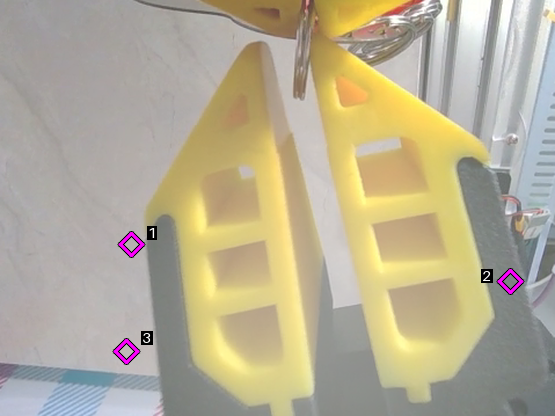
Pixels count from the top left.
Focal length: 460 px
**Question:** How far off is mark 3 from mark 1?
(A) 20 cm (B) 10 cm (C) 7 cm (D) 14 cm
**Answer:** (A)

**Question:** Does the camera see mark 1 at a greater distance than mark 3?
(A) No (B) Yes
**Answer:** (A)

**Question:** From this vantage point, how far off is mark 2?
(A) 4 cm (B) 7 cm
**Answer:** (B)

